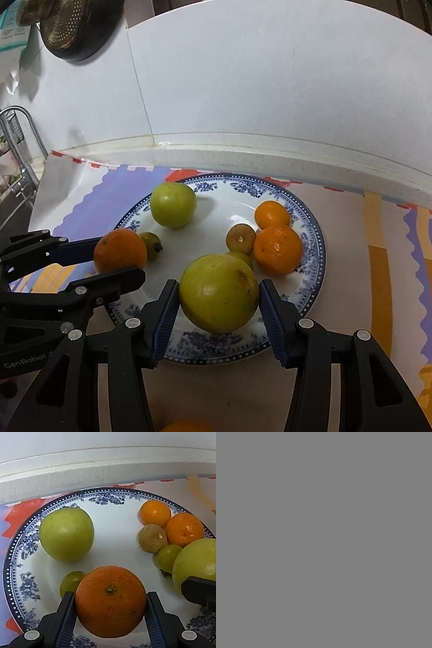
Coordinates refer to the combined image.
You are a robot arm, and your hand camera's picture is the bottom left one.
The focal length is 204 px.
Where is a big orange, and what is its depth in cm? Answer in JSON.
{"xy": [111, 602], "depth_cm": 9.9}
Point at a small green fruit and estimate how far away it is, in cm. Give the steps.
Location: (71, 581)
Edge pixels: (61, 598), (77, 570)
Size in the image = √((77 − 61)² + (598 − 570)²) = 32 px
Actual size ≈ 2.4 cm
Distance from the camera = focal length × actual size ÷ size in the image = 204 × 2.4 ÷ 32 = 15.3 cm
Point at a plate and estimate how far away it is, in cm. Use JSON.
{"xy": [19, 572], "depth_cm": 16.6}
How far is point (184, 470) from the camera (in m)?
0.297
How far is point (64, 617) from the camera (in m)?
0.091
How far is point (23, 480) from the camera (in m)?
0.224
